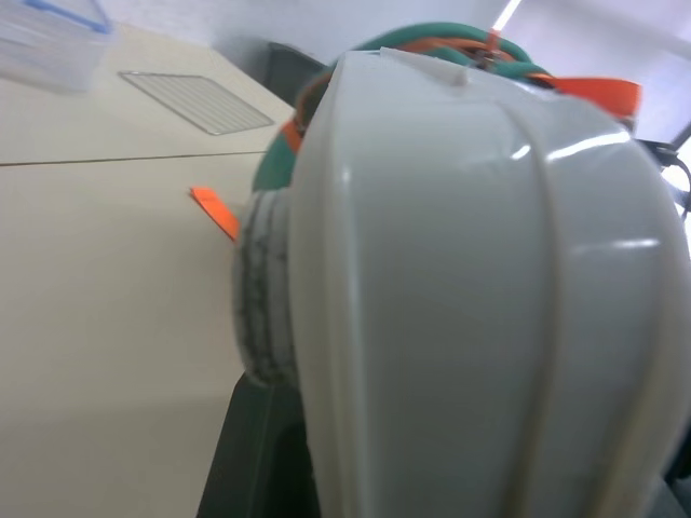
how far the glossy white rounded plastic box @ column 476, row 324 from pixel column 344, row 118
Give it in mm. Format: JSON -> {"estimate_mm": 37}
